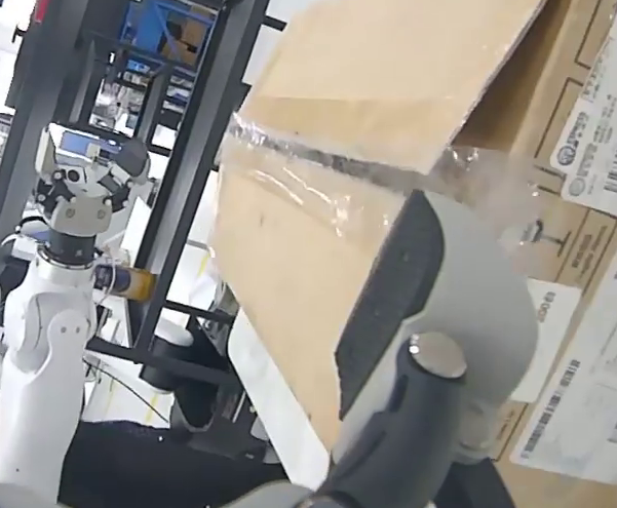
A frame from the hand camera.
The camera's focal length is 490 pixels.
From the viewpoint of this photo, pixel (567, 255) is 22.0 centimetres away.
Of the box at (450, 167) and pixel (399, 282), the shallower in depth is pixel (399, 282).
Relative to the camera, pixel (338, 242) sits at a depth of 28.4 centimetres.
The 3D distance between pixel (15, 468) and pixel (368, 210) comes to 52.5 centimetres.
distance from the box at (450, 167) to pixel (551, 269) is roughly 5.2 centimetres
